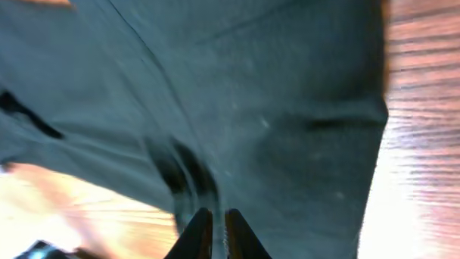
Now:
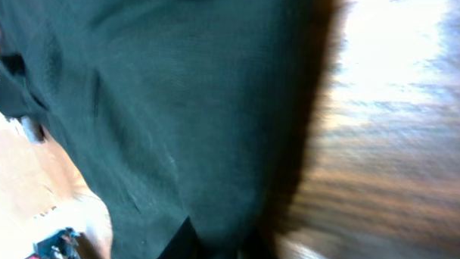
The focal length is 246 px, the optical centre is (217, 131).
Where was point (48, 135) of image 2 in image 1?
[17, 163]
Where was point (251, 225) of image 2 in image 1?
on the gripper
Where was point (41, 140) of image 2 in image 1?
[9, 171]
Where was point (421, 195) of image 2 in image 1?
[429, 155]
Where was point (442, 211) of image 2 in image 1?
[439, 161]
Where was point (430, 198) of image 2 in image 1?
[433, 156]
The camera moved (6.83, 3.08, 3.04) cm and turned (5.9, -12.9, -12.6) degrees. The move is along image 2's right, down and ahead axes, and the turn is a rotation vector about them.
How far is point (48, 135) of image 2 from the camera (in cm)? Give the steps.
Match in image 1: (17, 163)
Lens distortion: small
Corrected for the turn = (17, 163) rotated by (-5.9, 12.9, 12.6) degrees = (90, 149)
Disparity in x = 90 − 48 = 42 px
Pixels from centre = 90 − 217 = -127 px
Depth = (focal length × move right − pixels from centre × move ahead) ÷ disparity = (246 × 6.83 − (-127) × 3.04) ÷ 42 = (1680.18 − (-386.08)) ÷ 42 = 2066.26 ÷ 42 = 49.2 cm
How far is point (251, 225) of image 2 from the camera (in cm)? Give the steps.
Match in image 1: it moves with the camera, so can't triangulate
Estimated depth ≈ 7.7 cm
